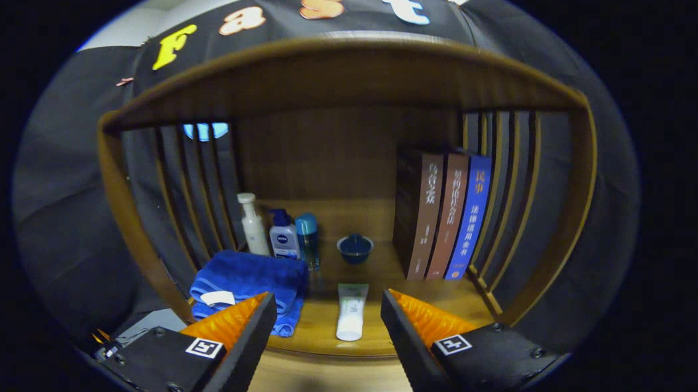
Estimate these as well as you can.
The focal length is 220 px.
By my estimate, the surface at (352, 204) is 19.8 inches from the camera.
The camera depth at the surface at (335, 349) is 9.0 inches.
The nearer to the camera, of the table at (324, 332) and the surface at (198, 330), is the surface at (198, 330).
